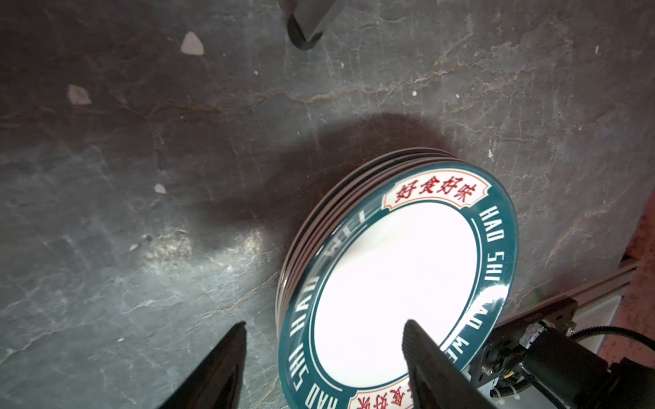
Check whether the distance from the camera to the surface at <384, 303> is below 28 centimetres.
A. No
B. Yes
B
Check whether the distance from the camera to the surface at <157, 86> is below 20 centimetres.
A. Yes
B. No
A
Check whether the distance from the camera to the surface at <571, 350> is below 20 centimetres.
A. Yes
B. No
B
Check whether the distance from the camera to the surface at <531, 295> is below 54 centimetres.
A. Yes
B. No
A
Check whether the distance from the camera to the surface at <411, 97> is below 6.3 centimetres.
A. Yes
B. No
B
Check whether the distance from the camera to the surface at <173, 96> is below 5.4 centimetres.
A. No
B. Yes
A
